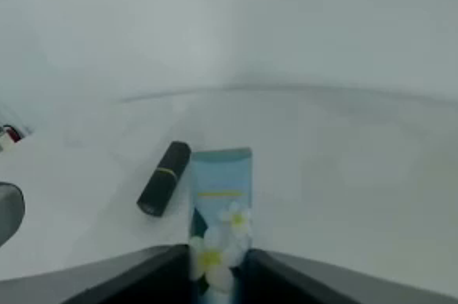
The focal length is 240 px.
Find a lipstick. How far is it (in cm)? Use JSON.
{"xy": [163, 177], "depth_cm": 20.4}
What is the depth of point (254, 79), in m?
0.312
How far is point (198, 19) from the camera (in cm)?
29.4
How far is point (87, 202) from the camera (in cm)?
22.4
